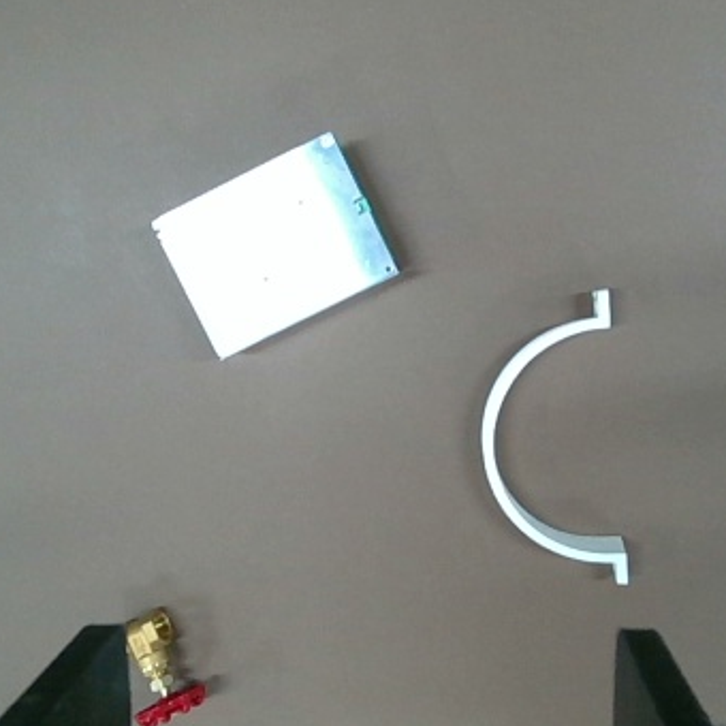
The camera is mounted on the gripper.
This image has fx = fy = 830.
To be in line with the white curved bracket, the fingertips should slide 0.113 meters to the right.
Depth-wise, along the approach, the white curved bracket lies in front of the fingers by 0.393 meters.
